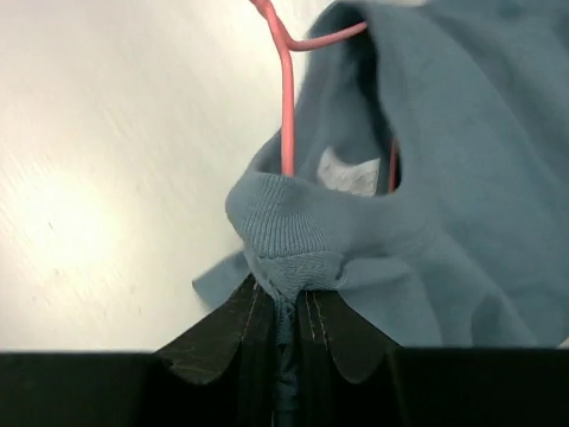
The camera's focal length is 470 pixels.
<question>Which of the two, pixel [133, 341] or pixel [502, 183], is further from the camera?</question>
<answer>Pixel [133, 341]</answer>
<question>Which of the two, pixel [17, 239] or pixel [455, 154], is further from the camera?</question>
<answer>Pixel [17, 239]</answer>
<question>what depth is pixel [503, 2] at
Roughly is fine.</question>
<answer>345 mm</answer>
<question>Report the depth value at pixel [116, 136]. Roughly is fine.</question>
<answer>373 mm</answer>
<question>From where this photo was taken, how far away is pixel [475, 16]? Roughly is fine.</question>
<answer>343 mm</answer>
<question>Estimate, in the real 3D scene, the distance from pixel [116, 136] to pixel [455, 154]. Roughly is fine.</question>
<answer>257 mm</answer>
<question>If you measured straight from pixel [133, 341] to pixel [502, 183] with a ruler, what would you get? Roughly is fine.</question>
<answer>298 mm</answer>
